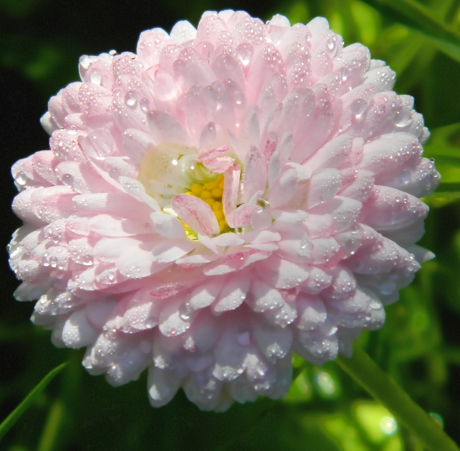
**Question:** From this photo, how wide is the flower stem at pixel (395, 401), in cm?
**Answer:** 0.3 centimetres

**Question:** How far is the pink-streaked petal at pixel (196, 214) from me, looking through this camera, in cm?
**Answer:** 7.3 centimetres

